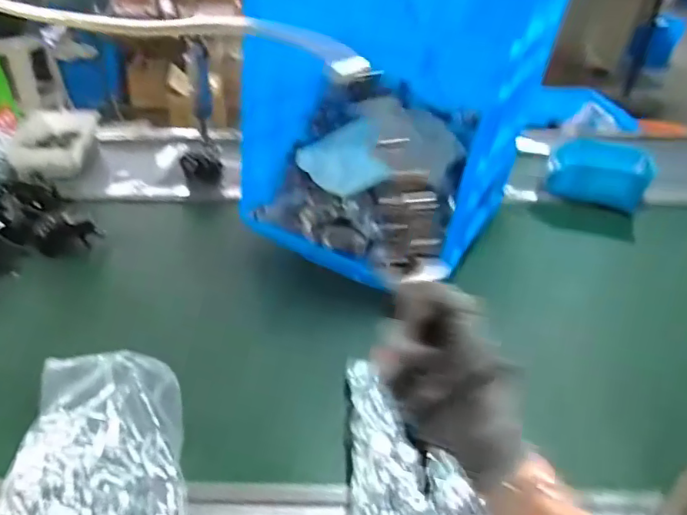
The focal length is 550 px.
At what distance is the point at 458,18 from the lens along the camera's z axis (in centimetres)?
91.1

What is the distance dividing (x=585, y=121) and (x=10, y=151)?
4.378ft

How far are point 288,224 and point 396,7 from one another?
15.73 inches

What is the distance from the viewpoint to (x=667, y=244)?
1166mm

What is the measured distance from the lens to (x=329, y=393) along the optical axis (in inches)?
34.37

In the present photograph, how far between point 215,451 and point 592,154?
3.025ft

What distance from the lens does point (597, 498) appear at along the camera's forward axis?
0.659 m

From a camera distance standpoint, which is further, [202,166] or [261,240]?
[202,166]

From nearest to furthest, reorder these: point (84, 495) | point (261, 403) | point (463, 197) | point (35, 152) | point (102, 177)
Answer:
point (84, 495) → point (463, 197) → point (261, 403) → point (35, 152) → point (102, 177)

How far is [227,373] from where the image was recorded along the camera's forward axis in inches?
34.41

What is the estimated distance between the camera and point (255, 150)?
0.912 meters

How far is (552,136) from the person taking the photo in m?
1.487

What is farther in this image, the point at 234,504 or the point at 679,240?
the point at 679,240

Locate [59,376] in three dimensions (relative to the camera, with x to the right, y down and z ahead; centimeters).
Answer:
(-34.8, 14.5, 63.7)

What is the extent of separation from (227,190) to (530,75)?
595 millimetres

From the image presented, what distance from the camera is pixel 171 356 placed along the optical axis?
0.855 m

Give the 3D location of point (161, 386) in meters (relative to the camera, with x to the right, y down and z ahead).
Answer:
(-0.217, 0.152, 0.631)

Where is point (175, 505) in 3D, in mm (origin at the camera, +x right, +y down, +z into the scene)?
(-182, 264, 571)

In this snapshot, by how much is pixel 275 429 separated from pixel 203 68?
0.616 meters

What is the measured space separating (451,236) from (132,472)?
51.3 cm

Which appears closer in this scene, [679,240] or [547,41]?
[547,41]

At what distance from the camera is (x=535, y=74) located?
0.885 metres

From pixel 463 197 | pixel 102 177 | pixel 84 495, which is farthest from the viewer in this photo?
pixel 102 177
